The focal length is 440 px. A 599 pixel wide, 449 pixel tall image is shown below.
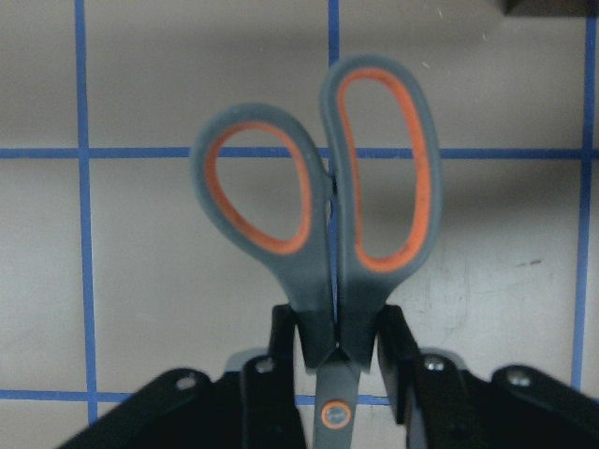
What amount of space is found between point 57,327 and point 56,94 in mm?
215

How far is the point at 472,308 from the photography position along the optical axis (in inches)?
15.77

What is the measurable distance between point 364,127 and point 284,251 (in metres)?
0.280

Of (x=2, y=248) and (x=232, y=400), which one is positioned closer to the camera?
(x=232, y=400)

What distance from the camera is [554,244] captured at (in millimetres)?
395

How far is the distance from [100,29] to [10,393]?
351mm

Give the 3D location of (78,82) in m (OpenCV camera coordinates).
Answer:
(-0.205, -0.126, 0.390)

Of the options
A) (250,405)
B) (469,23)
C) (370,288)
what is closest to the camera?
(250,405)

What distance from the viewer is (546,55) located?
0.382 m

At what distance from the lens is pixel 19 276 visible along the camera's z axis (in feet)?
1.329

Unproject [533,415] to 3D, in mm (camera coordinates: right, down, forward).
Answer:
(49, 42, 96)

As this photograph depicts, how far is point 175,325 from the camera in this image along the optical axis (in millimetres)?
406

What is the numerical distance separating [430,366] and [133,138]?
360 millimetres

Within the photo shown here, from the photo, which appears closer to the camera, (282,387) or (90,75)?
(282,387)

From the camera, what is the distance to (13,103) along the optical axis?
39.3 centimetres

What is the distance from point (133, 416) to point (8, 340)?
40.9 centimetres

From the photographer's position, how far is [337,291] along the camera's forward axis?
13.7cm

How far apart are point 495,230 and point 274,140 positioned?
0.704 feet

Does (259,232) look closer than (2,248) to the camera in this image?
Yes

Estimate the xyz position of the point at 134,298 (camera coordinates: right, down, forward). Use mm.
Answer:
(-160, 70, 405)

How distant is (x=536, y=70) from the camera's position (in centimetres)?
38.3

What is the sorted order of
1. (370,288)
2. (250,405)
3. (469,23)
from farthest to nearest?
(469,23) → (370,288) → (250,405)

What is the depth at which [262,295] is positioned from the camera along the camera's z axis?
0.403 m
